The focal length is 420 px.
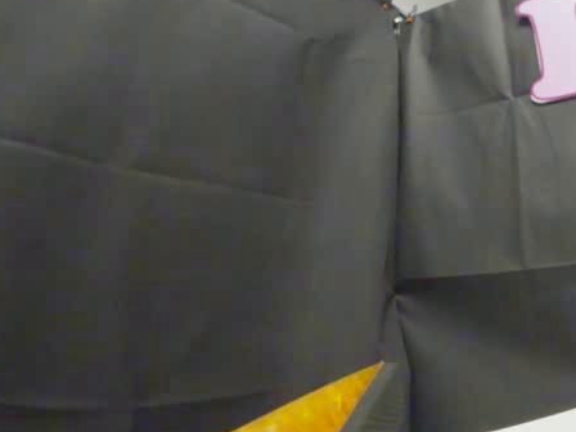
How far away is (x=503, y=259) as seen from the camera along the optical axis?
70.5 centimetres

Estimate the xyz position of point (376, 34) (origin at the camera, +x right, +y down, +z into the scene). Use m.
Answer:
(0.212, -0.587, 1.057)

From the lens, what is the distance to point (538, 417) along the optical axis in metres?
0.581

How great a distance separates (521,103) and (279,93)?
524 millimetres

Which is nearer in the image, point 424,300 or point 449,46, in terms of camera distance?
point 424,300

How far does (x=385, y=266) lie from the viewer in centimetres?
88.8

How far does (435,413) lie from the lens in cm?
75.4

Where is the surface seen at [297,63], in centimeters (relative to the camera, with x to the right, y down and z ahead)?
(-0.1, -37.8, 87.7)

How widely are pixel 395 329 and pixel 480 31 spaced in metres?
0.878

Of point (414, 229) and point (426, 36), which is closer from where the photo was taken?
point (414, 229)

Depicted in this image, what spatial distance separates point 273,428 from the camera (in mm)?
109

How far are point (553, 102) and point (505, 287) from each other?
45.5cm

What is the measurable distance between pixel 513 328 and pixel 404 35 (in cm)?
99.9

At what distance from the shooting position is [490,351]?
68.7 cm

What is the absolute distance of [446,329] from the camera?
77.4 cm

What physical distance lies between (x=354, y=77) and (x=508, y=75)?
0.382 m

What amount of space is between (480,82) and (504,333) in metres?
0.657

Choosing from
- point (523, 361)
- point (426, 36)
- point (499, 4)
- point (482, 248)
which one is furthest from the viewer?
point (426, 36)

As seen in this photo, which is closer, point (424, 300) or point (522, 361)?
point (522, 361)

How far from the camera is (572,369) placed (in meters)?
0.551

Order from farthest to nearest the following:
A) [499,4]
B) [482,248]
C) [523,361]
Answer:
[499,4] > [482,248] > [523,361]

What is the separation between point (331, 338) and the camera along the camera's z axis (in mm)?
778

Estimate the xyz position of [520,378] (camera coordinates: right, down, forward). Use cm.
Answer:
(39.3, 36.3, 62.7)
